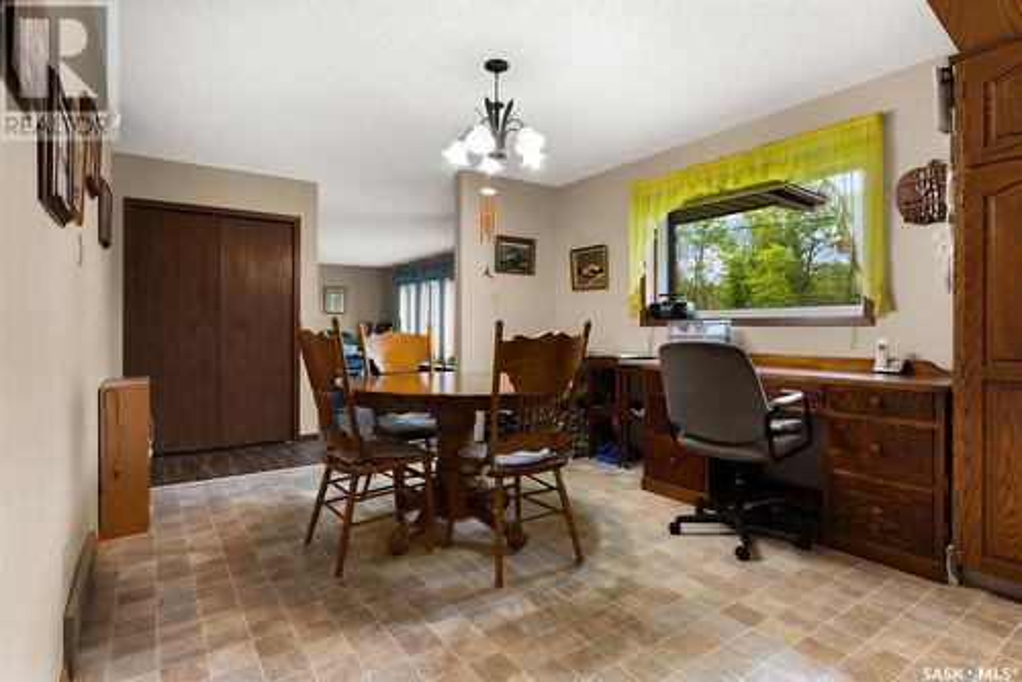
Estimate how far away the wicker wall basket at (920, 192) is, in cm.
261.1
